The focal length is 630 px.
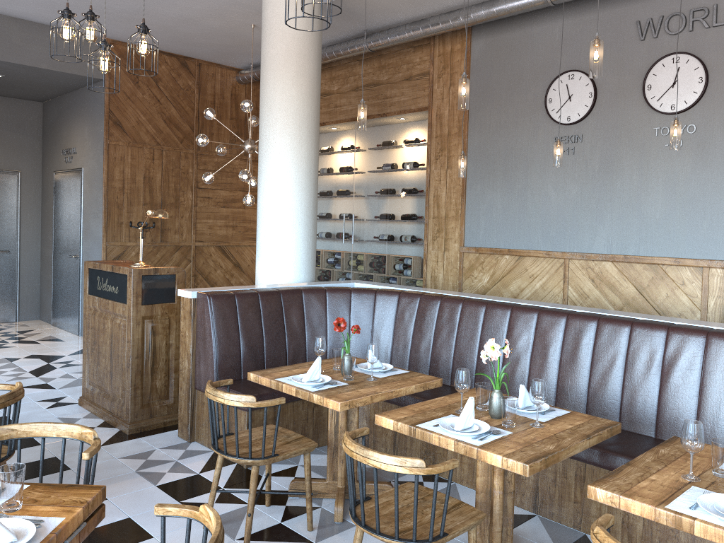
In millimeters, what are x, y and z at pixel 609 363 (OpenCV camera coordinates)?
(1534, 736, 3877)

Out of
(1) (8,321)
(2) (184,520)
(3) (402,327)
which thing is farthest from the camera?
(1) (8,321)

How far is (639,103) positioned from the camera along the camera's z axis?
235 inches

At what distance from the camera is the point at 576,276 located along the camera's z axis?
6419mm

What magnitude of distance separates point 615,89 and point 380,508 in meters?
4.98

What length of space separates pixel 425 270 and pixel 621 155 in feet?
8.92

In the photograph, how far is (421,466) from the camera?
2334 mm

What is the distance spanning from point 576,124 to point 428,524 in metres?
4.94

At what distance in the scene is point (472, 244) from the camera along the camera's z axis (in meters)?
7.36

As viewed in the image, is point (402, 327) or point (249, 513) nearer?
point (249, 513)

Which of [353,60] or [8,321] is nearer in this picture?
[353,60]

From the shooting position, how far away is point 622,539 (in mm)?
3352

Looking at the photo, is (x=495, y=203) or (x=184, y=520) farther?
(x=495, y=203)

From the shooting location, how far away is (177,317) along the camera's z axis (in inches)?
204

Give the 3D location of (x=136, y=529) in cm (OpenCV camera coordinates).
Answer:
(-122, 154, 339)

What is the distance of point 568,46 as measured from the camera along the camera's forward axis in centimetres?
649

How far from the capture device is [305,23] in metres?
5.92

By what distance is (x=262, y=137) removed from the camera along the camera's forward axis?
6.02 metres

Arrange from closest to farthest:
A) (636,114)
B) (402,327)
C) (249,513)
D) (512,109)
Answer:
1. (249,513)
2. (402,327)
3. (636,114)
4. (512,109)

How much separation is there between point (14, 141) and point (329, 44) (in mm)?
5372

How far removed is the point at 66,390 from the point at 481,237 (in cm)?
467

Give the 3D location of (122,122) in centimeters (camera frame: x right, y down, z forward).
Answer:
(-325, -166, 851)

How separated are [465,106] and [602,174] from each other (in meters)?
2.42
